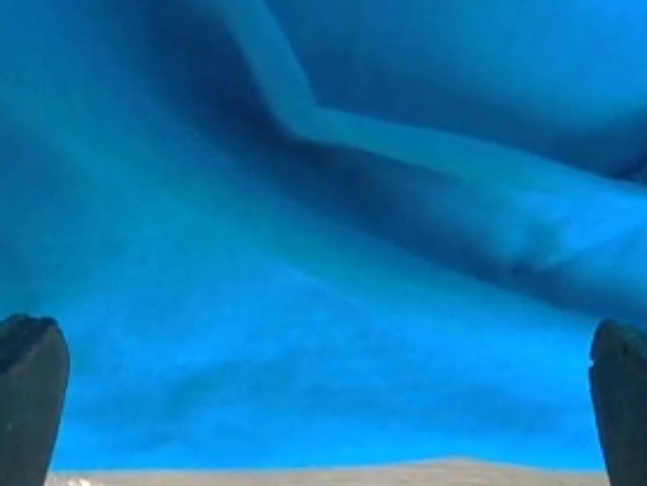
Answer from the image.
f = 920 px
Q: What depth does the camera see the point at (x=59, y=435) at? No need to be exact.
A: 18 cm
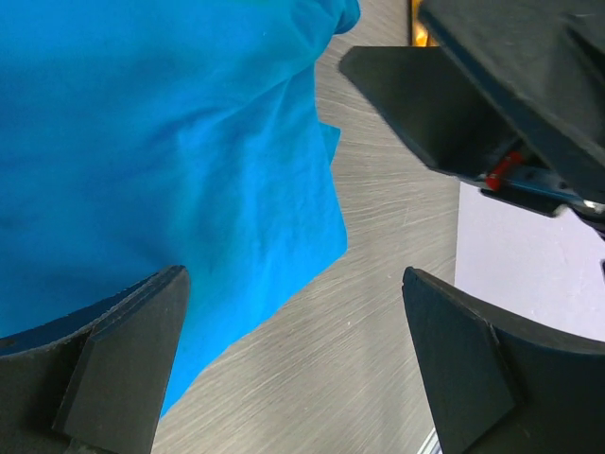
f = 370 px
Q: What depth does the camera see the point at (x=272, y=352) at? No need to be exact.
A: 29 cm
